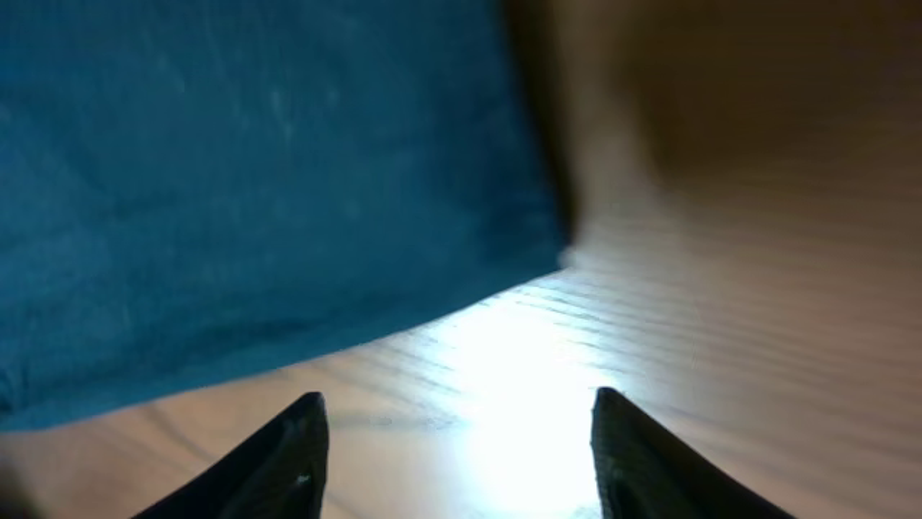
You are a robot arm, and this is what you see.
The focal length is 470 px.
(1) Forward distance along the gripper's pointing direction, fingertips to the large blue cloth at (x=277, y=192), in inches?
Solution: 3.5 inches
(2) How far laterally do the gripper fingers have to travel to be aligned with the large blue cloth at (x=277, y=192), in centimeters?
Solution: left by 6.4 centimeters
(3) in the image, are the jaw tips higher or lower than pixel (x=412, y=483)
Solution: higher
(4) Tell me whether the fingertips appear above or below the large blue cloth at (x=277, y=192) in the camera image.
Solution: below
